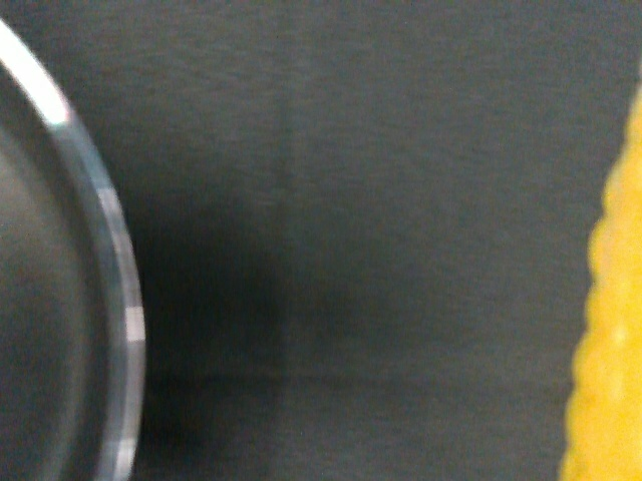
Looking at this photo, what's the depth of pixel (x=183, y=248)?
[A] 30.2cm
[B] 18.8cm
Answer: B
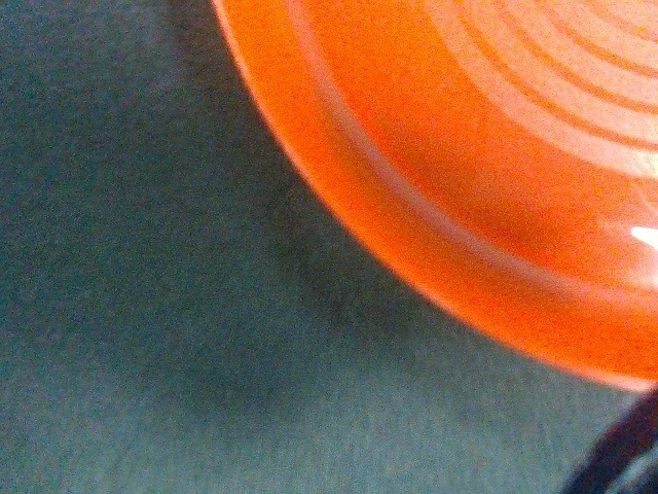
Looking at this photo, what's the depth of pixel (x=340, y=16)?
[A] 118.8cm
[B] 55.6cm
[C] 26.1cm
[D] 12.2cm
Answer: D
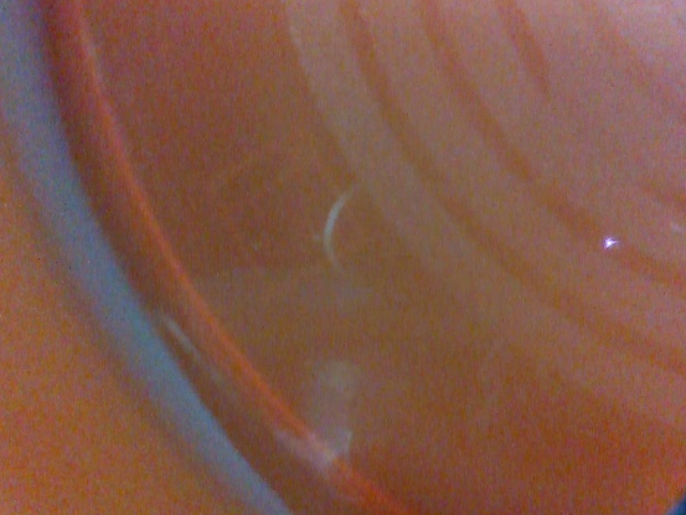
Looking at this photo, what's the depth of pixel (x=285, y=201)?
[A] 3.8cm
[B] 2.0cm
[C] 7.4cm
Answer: C
